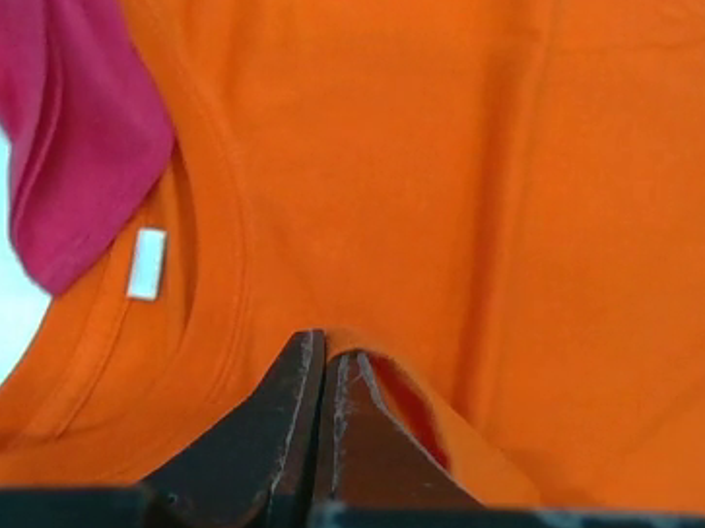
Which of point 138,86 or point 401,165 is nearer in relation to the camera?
point 138,86

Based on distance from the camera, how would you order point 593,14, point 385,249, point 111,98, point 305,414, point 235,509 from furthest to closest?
point 593,14 > point 385,249 > point 111,98 > point 305,414 > point 235,509

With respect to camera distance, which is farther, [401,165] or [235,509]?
[401,165]

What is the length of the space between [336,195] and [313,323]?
0.05 m

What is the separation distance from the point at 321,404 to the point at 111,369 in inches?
7.67

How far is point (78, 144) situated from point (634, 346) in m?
0.23

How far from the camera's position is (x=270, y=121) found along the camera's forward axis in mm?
307

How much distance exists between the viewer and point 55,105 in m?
0.26

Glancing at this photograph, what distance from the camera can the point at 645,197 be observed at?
0.33 metres

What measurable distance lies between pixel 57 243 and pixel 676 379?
0.25m

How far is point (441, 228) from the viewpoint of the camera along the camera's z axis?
0.32 m

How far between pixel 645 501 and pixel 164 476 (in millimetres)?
279

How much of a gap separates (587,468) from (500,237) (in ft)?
0.33

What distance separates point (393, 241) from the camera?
12.19 inches

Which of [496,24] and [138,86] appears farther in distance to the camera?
[496,24]

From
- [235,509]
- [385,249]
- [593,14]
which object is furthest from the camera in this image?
[593,14]

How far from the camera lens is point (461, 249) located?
315 millimetres

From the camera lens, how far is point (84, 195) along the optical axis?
0.28m

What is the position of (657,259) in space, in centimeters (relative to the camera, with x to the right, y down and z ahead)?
(13.2, -0.2, 32.9)

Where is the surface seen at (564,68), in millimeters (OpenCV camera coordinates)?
(92, -85, 333)

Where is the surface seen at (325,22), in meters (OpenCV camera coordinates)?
(-0.011, -0.100, 0.317)

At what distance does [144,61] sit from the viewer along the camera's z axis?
0.28 metres

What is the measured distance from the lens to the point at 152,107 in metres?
0.27
